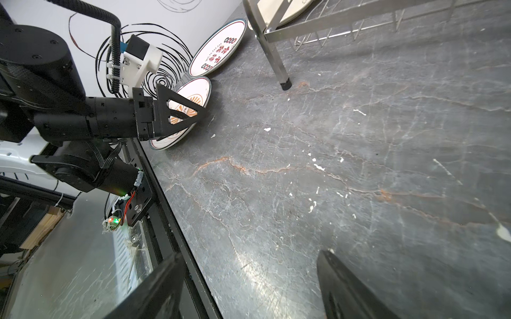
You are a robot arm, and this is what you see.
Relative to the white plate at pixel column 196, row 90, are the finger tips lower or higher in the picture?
lower
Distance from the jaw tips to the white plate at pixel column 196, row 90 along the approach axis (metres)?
0.404 metres
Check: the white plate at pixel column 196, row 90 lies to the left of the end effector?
yes
